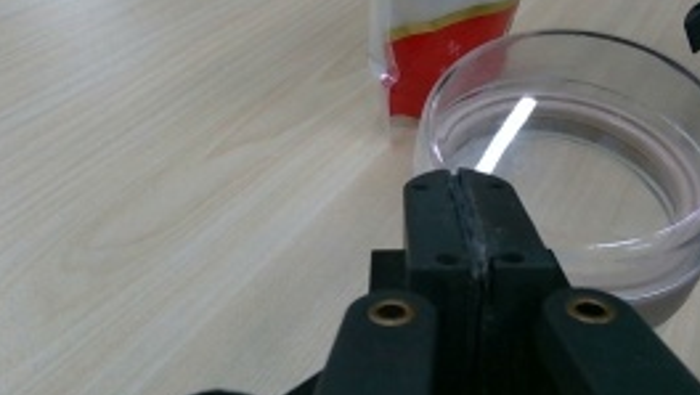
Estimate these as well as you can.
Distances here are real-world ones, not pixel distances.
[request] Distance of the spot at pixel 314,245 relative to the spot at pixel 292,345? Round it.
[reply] 5 centimeters
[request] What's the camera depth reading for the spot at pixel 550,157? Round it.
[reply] 17 centimeters
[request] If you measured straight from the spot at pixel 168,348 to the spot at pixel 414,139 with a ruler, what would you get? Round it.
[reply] 16 centimeters
